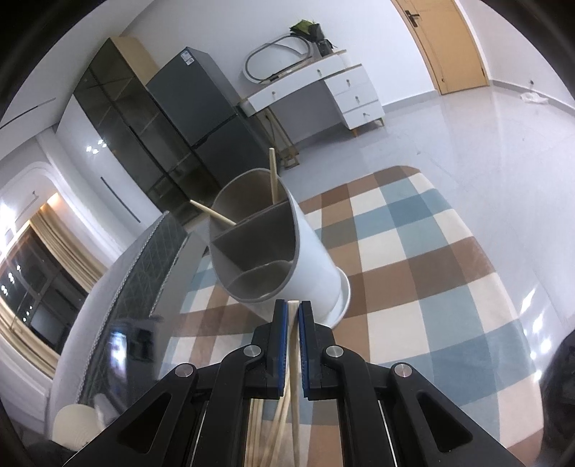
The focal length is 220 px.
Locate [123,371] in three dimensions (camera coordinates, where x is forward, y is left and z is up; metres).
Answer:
(0.105, 0.122, -0.088)

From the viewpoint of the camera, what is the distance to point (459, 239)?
0.757ft

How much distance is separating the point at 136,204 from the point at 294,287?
256.9cm

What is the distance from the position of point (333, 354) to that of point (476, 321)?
193 mm

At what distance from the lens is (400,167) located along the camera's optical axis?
40.3 centimetres

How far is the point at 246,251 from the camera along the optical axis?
0.793ft

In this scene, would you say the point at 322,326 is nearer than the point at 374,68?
Yes

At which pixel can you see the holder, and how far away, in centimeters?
(309,259), 19.8 centimeters

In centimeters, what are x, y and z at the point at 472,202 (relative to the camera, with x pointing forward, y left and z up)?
(63.1, -68.6, 18.2)

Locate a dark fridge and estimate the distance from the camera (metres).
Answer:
(205, 108), 1.338 metres

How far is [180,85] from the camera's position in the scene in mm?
1182

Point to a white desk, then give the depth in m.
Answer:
(350, 82), 1.271 m

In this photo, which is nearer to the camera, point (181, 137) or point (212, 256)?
point (212, 256)

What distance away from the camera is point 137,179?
178.9cm

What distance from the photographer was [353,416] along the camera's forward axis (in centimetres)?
4.7

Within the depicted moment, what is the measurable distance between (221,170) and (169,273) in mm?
1088

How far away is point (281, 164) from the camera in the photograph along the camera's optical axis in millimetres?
1963

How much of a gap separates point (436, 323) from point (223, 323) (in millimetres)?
325

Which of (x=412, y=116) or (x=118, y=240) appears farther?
(x=118, y=240)

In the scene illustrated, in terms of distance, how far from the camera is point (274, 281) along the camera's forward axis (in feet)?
0.682
